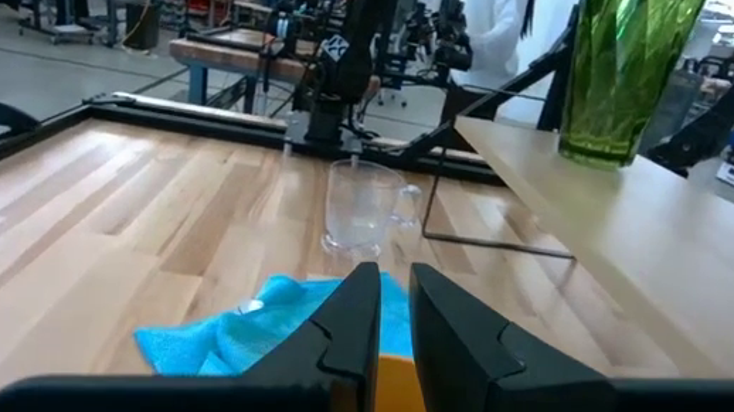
- Of the two, pixel (102, 115) and pixel (473, 252), which one is farther back?
- pixel (102, 115)
- Give me the range from the camera to pixel (655, 186). Give it in centimetres.
- 38.4 cm
- I'd like to know the distance between pixel (655, 186) and pixel (435, 296). Give it in centimetres.
- 37.6 cm
- How far into the scene is pixel (44, 298), counting from the camera in centimetres?
- 33.2 cm
- Which lies at a shorter distance from the camera: pixel (435, 296) or pixel (628, 19)?
- pixel (435, 296)
- Please report the distance between the lens and pixel (692, 17). Give it in centimetres.
- 36.5 cm
- how far is it pixel (102, 115) to pixel (473, 252)
Give it in centimetres.
- 59.8 cm
